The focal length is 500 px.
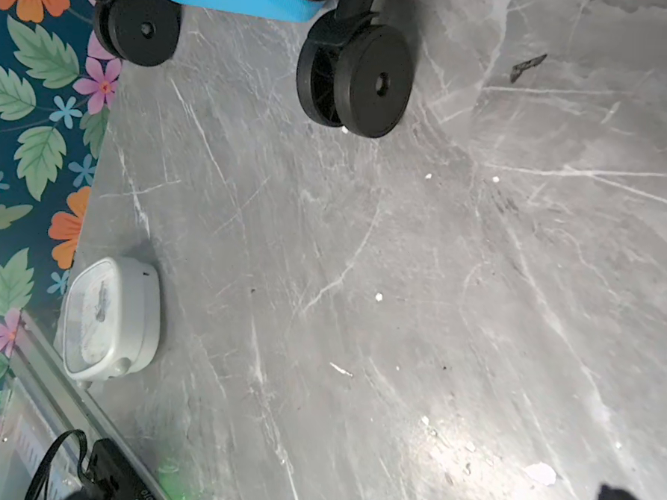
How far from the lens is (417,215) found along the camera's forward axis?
292 millimetres

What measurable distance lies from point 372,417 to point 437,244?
0.345 feet

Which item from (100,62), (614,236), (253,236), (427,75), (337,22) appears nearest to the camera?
(614,236)

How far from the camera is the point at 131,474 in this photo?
1.456ft

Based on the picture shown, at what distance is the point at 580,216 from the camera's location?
0.782 feet

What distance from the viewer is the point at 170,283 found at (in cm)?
43.5

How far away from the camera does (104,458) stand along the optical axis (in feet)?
1.519

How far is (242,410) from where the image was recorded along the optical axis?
1.223 ft

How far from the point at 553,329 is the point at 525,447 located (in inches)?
2.22

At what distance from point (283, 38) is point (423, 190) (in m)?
0.162

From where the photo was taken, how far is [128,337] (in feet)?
1.325

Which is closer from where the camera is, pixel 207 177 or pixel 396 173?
pixel 396 173

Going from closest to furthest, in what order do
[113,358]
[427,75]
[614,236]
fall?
[614,236], [427,75], [113,358]

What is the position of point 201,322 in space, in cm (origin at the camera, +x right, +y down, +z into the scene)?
(-10.4, 5.3, 40.8)

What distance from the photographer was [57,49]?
0.533 m

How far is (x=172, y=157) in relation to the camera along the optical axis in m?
0.442

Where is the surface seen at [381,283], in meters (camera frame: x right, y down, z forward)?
(0.030, 0.019, 0.305)

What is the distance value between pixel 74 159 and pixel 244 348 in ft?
1.180

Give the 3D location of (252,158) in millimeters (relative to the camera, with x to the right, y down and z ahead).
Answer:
(-60, -66, 380)

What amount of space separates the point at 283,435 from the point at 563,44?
279 millimetres

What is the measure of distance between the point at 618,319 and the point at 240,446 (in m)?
0.266

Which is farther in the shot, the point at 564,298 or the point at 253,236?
the point at 253,236
